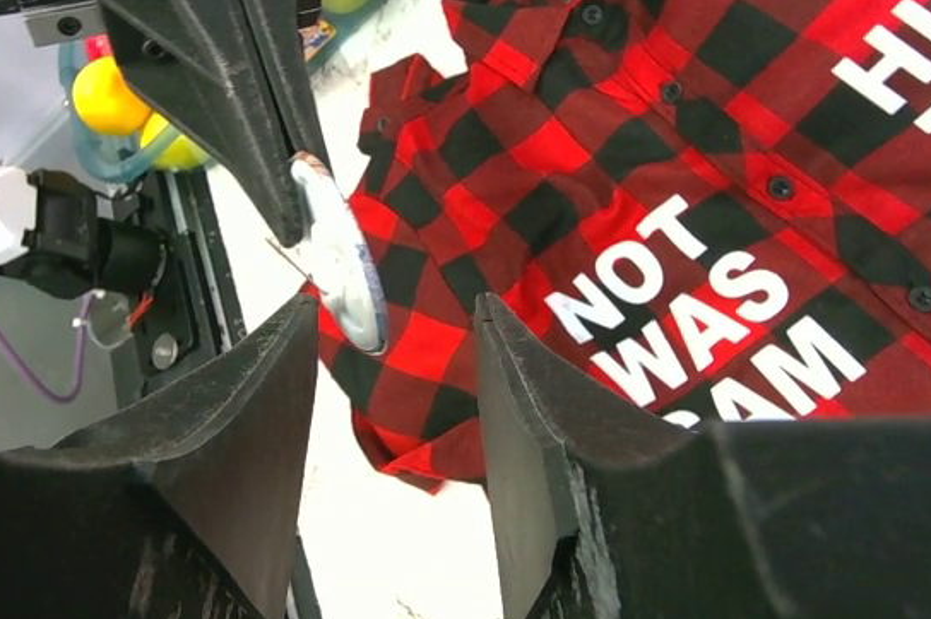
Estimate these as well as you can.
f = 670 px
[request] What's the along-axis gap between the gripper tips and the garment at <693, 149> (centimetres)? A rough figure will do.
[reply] 18 centimetres in the pointing direction.
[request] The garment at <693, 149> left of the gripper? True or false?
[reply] False.
